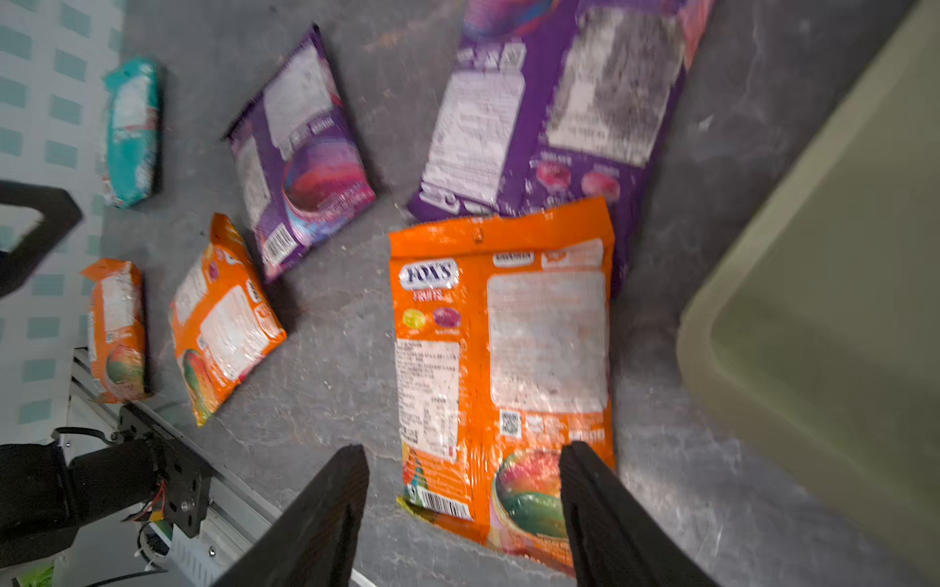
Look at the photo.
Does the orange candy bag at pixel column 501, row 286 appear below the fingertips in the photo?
No.
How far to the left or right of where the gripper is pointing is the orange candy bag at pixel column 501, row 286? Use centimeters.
Estimate: 2 centimeters right.
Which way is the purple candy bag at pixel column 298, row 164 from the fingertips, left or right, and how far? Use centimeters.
Estimate: 13 centimeters left.
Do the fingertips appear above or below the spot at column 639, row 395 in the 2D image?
In the 2D image, the fingertips are below the spot at column 639, row 395.
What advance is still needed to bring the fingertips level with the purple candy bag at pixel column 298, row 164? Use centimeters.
About 20 centimeters, forward only.
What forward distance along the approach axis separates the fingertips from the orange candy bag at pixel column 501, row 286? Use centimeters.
I'd say 10 centimeters.
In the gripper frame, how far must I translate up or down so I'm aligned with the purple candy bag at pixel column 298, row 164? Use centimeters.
Looks like 5 centimeters up.
